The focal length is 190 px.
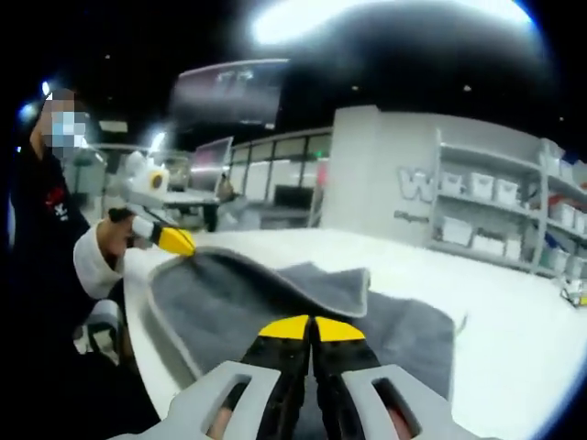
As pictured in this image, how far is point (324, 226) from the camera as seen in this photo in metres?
3.122

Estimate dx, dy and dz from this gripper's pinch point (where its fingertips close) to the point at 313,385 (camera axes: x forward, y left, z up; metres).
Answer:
(0.007, 0.004, -0.087)

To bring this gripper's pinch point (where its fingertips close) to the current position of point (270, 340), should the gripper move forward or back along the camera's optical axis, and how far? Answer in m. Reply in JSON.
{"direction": "back", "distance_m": 0.049}

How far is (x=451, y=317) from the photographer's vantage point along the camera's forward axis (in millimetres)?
256

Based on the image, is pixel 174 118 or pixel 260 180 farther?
pixel 260 180

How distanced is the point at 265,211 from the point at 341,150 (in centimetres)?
155.9

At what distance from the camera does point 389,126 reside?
259.7 centimetres

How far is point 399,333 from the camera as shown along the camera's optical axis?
0.706ft

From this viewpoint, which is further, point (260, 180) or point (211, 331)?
point (260, 180)

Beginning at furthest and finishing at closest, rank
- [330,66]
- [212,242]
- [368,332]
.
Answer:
[330,66], [212,242], [368,332]

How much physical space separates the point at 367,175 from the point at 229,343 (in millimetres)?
2869

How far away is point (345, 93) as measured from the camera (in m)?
2.559

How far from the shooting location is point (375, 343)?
195 millimetres

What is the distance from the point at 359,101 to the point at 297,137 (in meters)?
1.960

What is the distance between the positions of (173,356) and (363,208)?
2847 millimetres

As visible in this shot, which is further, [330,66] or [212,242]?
[330,66]

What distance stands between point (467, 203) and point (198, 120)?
2987 mm

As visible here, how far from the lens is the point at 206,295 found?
0.200 metres

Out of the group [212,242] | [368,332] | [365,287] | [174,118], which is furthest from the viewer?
[174,118]

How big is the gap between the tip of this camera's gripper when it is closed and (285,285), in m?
0.094

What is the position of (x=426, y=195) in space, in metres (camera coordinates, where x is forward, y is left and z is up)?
(2.360, -1.703, 0.460)

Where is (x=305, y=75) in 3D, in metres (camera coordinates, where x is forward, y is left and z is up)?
(2.278, -0.006, 2.297)

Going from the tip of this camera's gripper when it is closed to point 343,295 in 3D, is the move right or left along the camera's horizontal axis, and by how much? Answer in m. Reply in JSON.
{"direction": "right", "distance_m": 0.045}

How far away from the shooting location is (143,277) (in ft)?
0.846

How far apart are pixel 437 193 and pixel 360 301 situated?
2.055 m

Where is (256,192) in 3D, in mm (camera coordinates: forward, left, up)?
(5134, 1332, 983)

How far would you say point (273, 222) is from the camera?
8.481 feet
